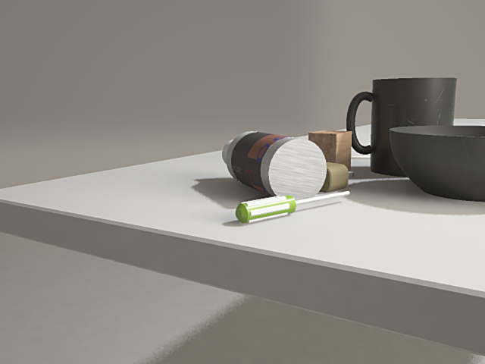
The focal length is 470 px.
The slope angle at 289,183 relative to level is 90°.
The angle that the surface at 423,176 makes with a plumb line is 37°.
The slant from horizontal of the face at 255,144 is 44°.
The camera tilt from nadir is 80°.
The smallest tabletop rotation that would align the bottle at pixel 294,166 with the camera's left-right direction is 67°.
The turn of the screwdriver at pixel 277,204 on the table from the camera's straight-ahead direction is 53°.
